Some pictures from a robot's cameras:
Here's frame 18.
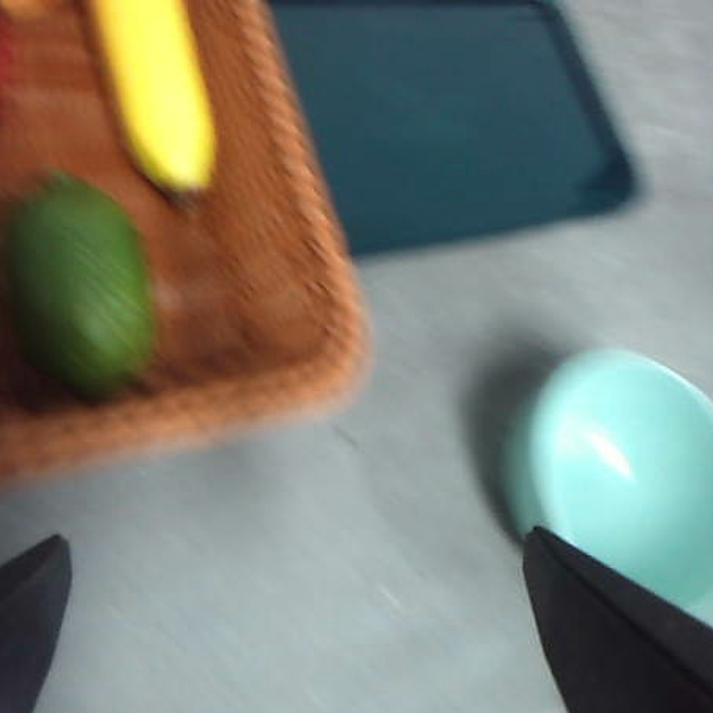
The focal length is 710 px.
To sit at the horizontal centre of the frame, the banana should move right.
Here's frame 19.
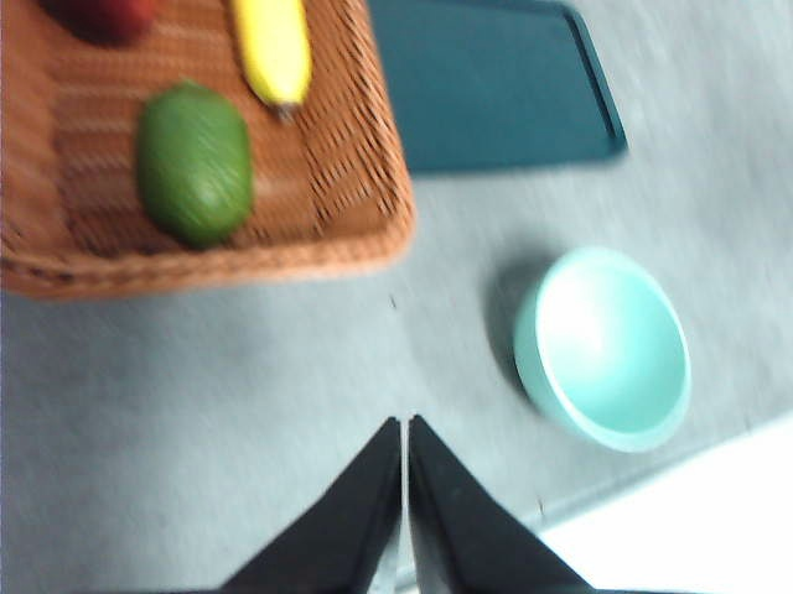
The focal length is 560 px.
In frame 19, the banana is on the left.
